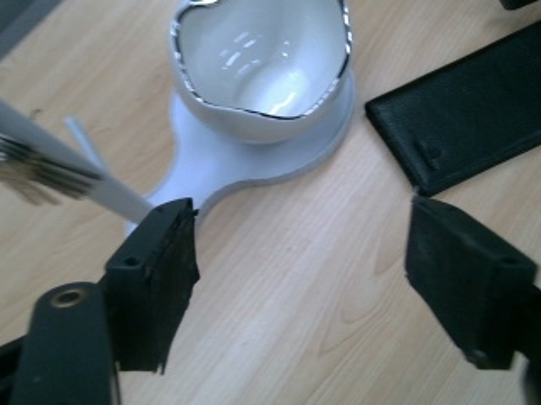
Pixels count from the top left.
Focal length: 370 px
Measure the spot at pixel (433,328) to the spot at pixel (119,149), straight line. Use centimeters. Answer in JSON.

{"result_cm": 31.0}

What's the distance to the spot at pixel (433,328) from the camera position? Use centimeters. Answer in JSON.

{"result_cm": 25.9}

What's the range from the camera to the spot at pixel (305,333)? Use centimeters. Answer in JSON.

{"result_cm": 27.0}

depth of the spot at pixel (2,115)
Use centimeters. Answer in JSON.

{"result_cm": 15.0}

